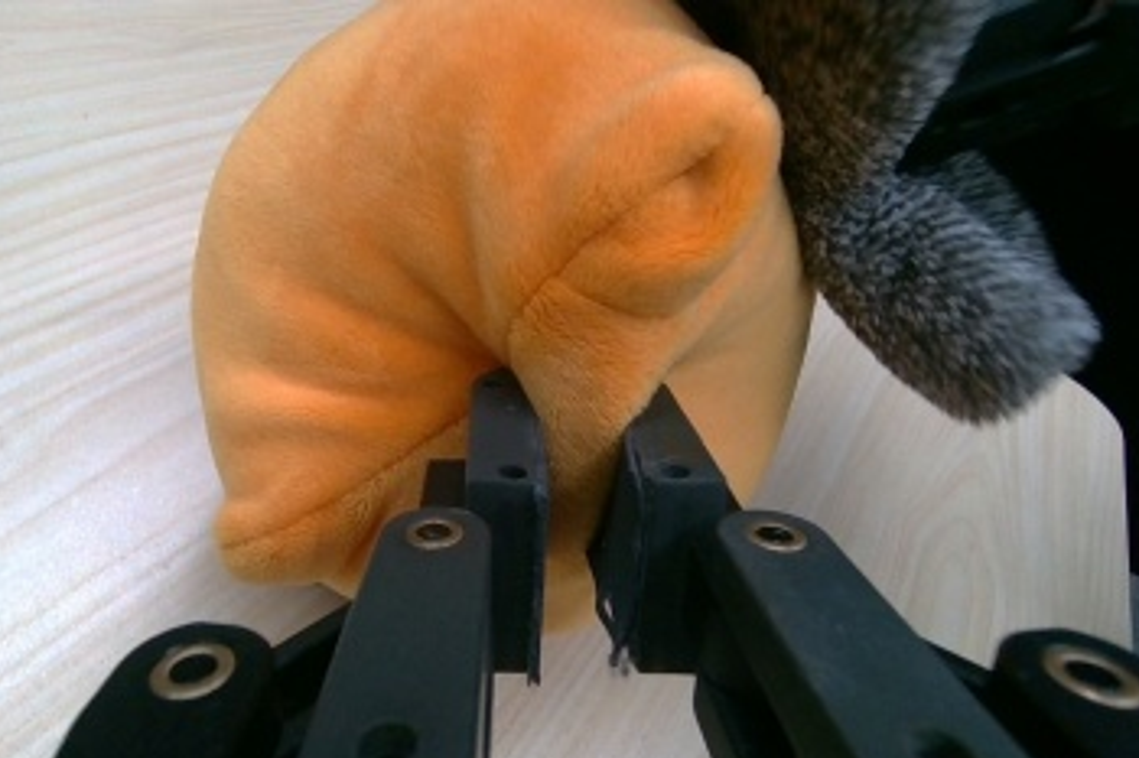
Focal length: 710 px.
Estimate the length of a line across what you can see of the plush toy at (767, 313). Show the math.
Physical size ≈ 12.9 cm
Opposite edges: (193, 313), (1085, 313)
Size in the image = 1085 − 193 = 892 px
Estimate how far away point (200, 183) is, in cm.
24.2
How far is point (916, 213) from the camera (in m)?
0.108
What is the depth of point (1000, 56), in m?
0.101
